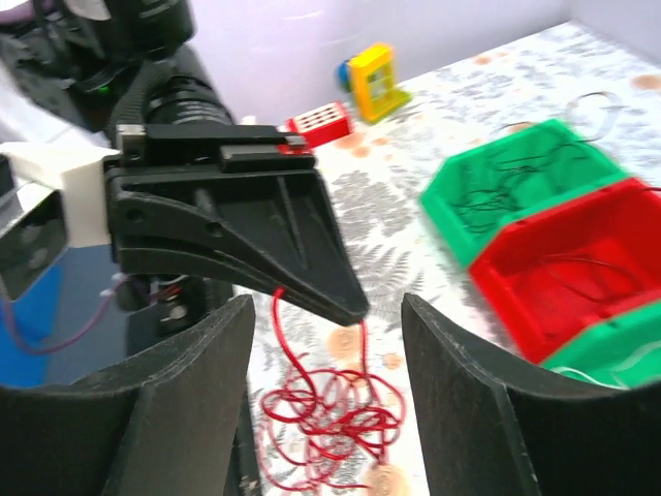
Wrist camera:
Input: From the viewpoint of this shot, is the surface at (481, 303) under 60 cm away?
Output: Yes.
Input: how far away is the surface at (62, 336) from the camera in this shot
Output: 54.2 cm.
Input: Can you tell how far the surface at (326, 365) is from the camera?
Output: 43.2 cm.
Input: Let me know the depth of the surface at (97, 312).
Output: 55.6 cm.
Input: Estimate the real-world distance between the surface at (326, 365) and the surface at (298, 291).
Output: 26.2 cm.
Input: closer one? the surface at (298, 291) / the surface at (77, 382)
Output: The surface at (77, 382).
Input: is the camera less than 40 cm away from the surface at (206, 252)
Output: Yes.
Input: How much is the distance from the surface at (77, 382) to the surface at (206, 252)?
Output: 12.7 cm.
